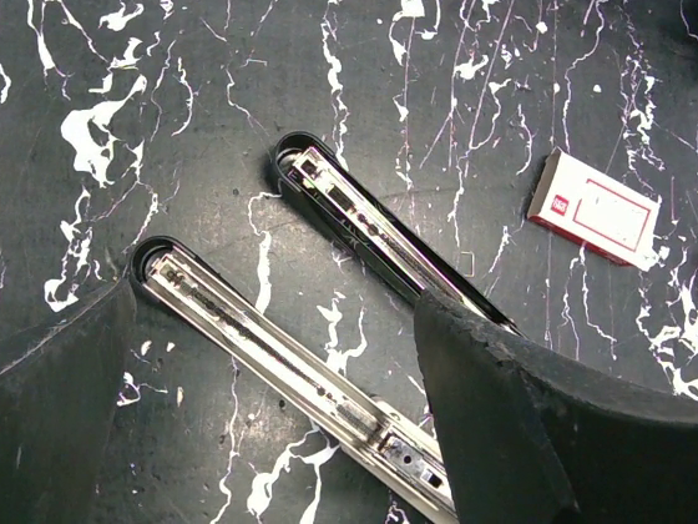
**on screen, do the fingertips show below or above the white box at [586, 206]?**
below

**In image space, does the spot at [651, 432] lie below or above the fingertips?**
below

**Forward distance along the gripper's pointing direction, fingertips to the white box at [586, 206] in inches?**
4.6 in

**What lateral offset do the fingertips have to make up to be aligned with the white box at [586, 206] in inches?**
6.8 in right

